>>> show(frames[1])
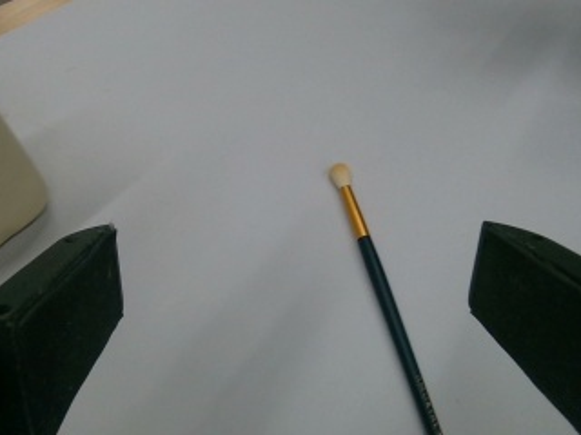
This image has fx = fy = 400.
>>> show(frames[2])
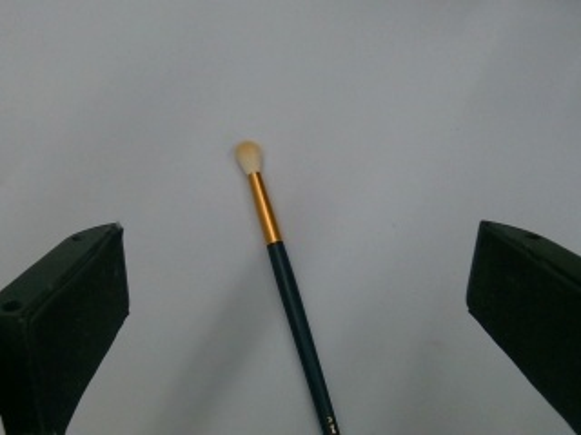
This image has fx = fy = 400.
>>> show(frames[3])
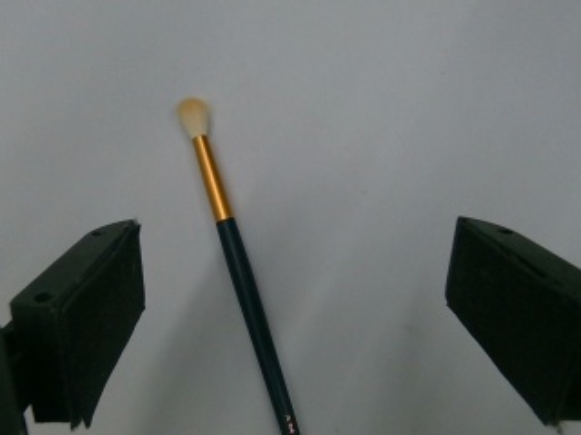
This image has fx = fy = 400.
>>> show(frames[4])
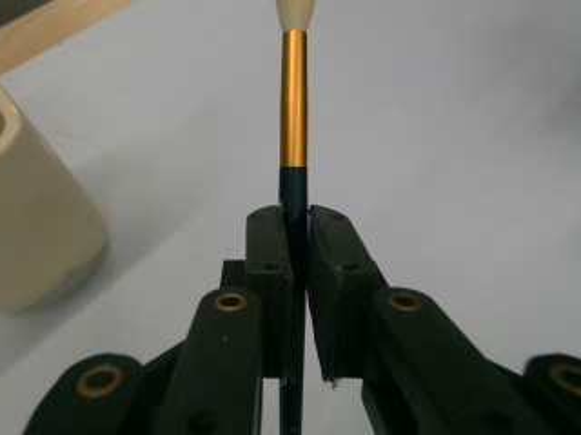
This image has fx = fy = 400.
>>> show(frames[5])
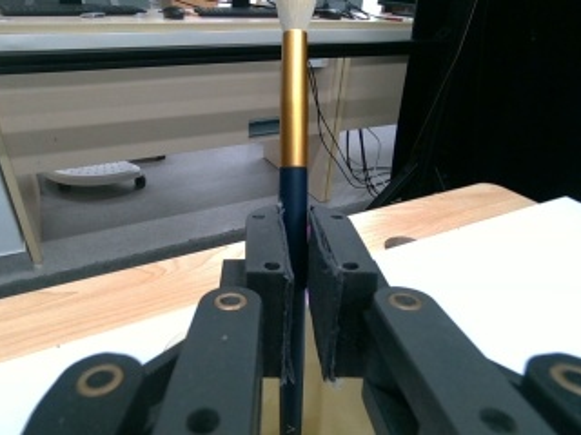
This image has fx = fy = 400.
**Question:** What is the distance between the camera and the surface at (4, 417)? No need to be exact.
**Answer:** 218 mm

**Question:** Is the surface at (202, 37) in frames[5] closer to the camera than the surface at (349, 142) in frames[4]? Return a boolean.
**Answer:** false

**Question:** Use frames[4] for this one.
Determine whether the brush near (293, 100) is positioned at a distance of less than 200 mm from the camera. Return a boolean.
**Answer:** true

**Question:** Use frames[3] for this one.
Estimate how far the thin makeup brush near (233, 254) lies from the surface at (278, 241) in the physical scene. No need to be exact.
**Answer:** 18 mm

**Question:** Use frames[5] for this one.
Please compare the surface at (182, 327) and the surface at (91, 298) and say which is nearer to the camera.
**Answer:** the surface at (182, 327)

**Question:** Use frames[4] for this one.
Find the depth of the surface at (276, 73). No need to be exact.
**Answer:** 315 mm

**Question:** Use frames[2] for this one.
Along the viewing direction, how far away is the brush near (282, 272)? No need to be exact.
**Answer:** 171 mm

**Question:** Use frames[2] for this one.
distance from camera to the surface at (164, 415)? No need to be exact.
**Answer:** 153 mm

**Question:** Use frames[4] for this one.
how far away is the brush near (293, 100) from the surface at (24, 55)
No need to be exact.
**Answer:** 370 mm

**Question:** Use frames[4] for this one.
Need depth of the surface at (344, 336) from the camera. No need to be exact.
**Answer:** 79 mm

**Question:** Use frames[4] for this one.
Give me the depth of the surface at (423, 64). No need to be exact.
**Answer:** 324 mm

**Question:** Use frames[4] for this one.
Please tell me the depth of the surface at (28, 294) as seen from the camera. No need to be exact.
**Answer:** 209 mm

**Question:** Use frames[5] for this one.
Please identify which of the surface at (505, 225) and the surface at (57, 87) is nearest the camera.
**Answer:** the surface at (505, 225)

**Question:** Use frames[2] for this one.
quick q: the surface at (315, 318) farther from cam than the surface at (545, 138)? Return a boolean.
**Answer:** false

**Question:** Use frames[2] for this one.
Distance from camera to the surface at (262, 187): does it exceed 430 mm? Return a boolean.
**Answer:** false

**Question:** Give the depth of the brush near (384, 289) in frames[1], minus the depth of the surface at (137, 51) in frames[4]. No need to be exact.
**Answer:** -126 mm

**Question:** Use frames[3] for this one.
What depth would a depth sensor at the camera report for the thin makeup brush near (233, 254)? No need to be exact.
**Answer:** 147 mm

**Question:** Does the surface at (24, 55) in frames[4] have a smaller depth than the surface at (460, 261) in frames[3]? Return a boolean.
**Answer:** false

